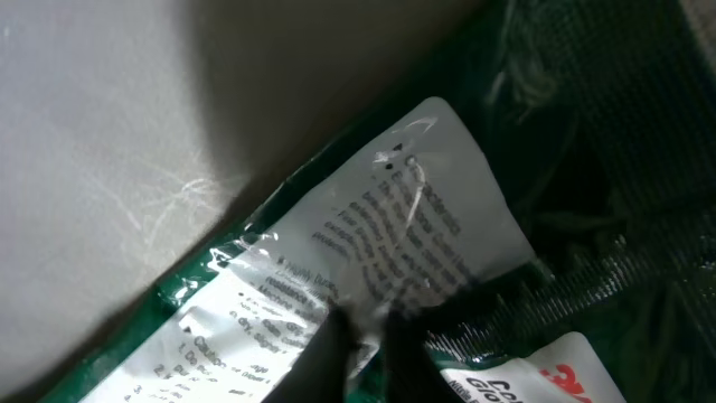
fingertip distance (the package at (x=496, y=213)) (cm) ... 4.7
